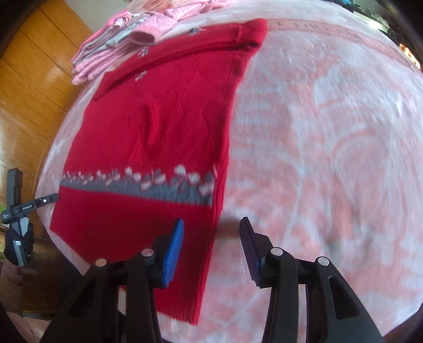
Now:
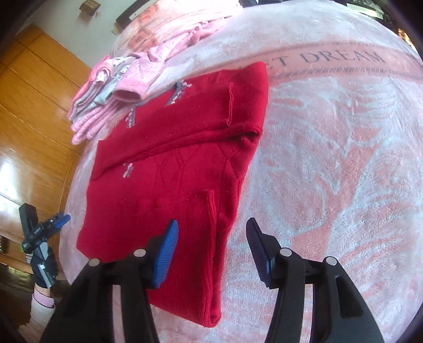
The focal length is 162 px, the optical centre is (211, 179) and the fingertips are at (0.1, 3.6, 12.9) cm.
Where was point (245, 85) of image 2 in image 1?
[250, 27]
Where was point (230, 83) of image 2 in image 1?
[239, 26]
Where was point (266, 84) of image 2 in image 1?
[265, 28]
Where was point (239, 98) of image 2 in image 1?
[246, 31]
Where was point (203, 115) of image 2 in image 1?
[217, 38]
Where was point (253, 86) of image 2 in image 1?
[256, 28]
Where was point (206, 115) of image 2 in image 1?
[220, 38]
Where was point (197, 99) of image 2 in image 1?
[212, 33]
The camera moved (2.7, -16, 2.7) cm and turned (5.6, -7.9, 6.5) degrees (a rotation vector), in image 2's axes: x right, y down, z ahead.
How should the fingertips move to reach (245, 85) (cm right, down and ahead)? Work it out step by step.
In image 1: (250, 27)
Lens distortion: too large to triangulate
Depth by eye ≈ 20.1 cm
Right of the camera ≈ 4.9 cm
Down from the camera ≈ -13.7 cm
From the fingertips = (right, down, depth) − fingertips = (4.9, -13.7, 20.1) − (0.1, 3.6, 12.9) = (4.8, -17.3, 7.2) cm
Between the fingers? no
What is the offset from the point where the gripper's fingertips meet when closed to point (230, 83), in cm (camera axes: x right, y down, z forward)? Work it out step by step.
In image 1: (239, 26)
Lens distortion: too large to triangulate
Depth by eye ≈ 21.8 cm
Right of the camera ≈ 3.0 cm
Down from the camera ≈ -15.0 cm
From the fingertips = (right, down, depth) − fingertips = (3.0, -15.0, 21.8) − (0.1, 3.6, 12.9) = (2.9, -18.6, 8.9) cm
Between the fingers? no
